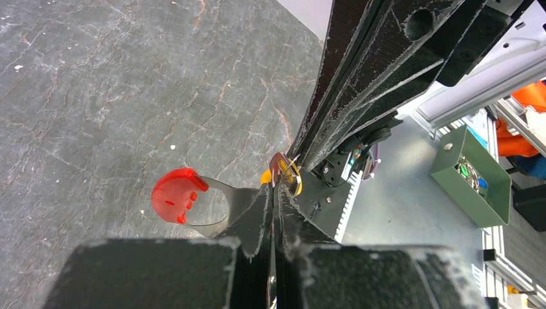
(1) Depth order question: does the surface at (264, 162) come after the surface at (282, 193) going away from the camera?
Solution: yes
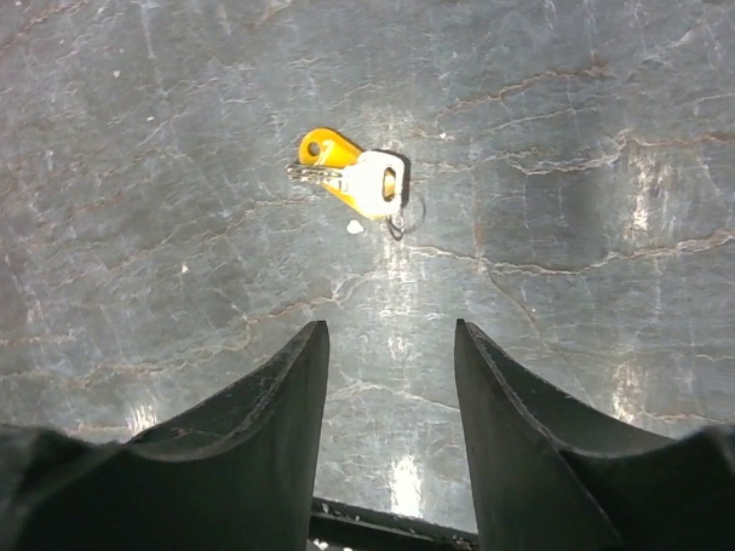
(2) Depth order question: does the surface at (629, 195) come after the yellow key near (325, 151) going away from the camera?
Solution: no
